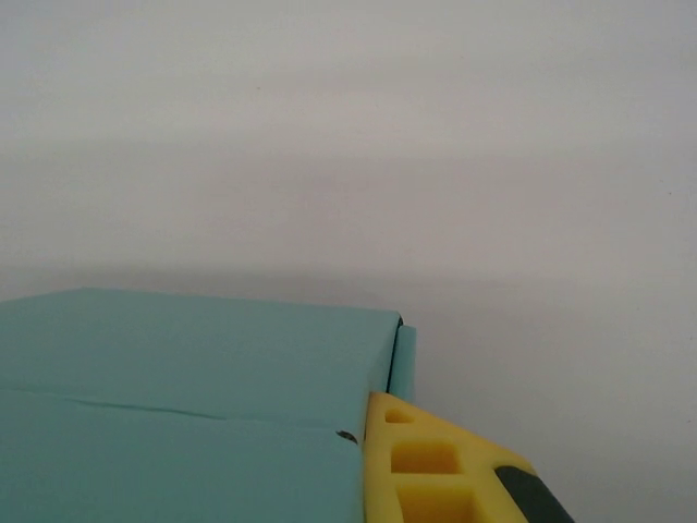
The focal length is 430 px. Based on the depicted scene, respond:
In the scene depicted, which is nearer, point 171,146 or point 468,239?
point 468,239

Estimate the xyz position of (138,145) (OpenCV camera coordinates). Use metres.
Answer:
(-0.134, -0.073, 0.268)

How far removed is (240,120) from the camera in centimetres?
26.7

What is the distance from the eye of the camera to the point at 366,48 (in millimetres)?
287

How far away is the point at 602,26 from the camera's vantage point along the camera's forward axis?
0.267 m

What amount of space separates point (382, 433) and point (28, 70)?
406mm

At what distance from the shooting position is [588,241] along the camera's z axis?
7.66 inches

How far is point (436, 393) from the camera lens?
0.170m

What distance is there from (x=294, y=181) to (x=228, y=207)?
3.9 centimetres

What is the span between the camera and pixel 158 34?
1.088 ft

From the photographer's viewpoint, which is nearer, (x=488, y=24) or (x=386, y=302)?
(x=386, y=302)

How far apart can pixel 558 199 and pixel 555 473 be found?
4.87 inches

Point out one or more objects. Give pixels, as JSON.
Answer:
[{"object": "box", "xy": [196, 360]}]

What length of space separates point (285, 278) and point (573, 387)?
0.132m

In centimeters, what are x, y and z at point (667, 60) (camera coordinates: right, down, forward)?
(18.4, -11.6, 24.5)

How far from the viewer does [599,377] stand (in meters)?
0.165

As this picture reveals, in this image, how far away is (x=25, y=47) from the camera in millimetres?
349
